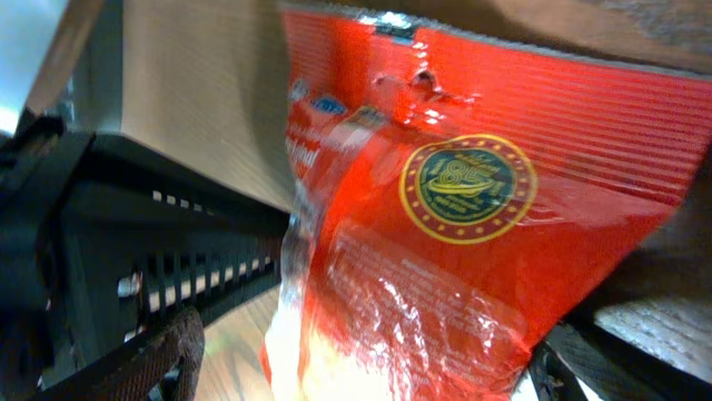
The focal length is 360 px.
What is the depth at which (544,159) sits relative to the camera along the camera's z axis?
0.278 ft

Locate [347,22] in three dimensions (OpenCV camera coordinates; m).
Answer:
(-0.002, -0.062, 0.126)

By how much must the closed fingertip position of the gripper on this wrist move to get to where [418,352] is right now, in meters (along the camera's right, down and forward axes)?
(0.015, 0.000, -0.014)

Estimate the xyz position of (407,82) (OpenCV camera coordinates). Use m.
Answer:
(0.016, -0.034, 0.107)

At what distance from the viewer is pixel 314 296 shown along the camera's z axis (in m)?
0.10

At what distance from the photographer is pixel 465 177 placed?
8.8 cm

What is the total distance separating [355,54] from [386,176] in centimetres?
5.0

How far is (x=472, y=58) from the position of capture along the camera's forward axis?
0.10m

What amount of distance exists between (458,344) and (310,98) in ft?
0.33

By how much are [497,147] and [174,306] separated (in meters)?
0.11

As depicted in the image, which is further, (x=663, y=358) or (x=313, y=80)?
(x=313, y=80)

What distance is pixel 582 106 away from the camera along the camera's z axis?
0.257ft

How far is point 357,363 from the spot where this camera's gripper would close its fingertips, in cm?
1.2

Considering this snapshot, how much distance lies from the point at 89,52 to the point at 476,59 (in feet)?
1.38

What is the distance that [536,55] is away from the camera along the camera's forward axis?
0.09 metres

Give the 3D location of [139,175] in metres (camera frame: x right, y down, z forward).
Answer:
(-0.075, -0.008, 0.127)

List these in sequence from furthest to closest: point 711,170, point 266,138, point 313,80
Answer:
point 266,138 > point 313,80 > point 711,170

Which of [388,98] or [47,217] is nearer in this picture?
[47,217]

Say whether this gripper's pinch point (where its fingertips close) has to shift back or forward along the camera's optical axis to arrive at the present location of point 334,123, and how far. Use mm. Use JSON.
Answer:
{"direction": "forward", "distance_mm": 26}

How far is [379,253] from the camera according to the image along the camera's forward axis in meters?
0.09

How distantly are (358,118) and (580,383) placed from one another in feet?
0.30

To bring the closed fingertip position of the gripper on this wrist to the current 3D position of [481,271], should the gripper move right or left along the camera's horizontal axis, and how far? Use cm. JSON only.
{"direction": "right", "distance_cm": 2.8}

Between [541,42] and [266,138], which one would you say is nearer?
[541,42]

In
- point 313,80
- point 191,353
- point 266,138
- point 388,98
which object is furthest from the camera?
point 266,138

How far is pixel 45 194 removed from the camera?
0.09 m

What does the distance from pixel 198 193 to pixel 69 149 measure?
42 mm

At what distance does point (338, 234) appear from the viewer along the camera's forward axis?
0.10m
